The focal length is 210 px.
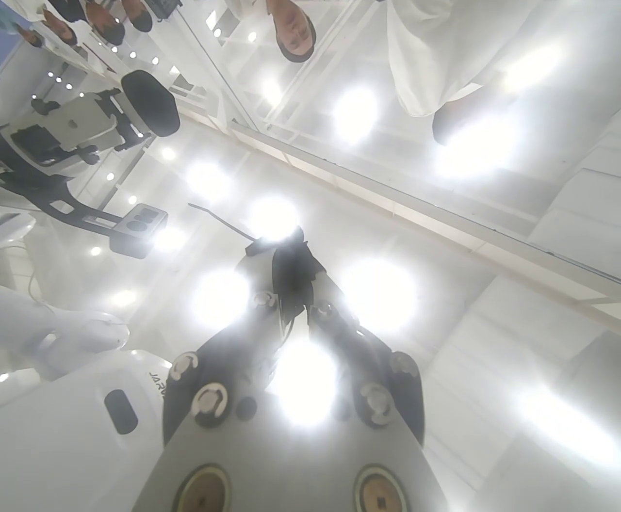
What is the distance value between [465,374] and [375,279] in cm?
235.3

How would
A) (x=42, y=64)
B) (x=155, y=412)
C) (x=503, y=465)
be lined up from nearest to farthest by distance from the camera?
1. (x=155, y=412)
2. (x=503, y=465)
3. (x=42, y=64)

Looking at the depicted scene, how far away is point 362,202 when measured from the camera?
5.276 m

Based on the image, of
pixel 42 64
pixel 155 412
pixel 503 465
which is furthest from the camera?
pixel 42 64

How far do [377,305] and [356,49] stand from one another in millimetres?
5666

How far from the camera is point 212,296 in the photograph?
14.681 ft

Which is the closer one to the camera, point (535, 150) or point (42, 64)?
point (535, 150)

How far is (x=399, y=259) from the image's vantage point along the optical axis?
4.914 meters

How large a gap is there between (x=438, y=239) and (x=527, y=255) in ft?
4.628

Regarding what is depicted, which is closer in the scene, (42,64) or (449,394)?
(449,394)

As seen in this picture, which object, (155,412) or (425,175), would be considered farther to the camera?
(425,175)

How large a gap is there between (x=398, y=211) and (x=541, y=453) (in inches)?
184.05

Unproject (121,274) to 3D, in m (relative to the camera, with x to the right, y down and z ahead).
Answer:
(-4.025, 0.448, 4.907)

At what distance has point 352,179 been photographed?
4.951 meters

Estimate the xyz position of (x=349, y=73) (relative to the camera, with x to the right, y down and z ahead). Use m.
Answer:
(1.143, -4.109, 4.917)

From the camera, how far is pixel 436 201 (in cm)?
457.4

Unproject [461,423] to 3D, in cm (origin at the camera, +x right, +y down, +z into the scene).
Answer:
(291.5, 302.7, 387.5)

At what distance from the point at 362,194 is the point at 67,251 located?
723.6cm

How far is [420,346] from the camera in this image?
445.2 centimetres

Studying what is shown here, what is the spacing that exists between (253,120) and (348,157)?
2544 mm

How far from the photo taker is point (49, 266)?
524.2cm

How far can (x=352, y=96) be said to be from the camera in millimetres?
4964

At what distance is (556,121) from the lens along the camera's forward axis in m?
3.689
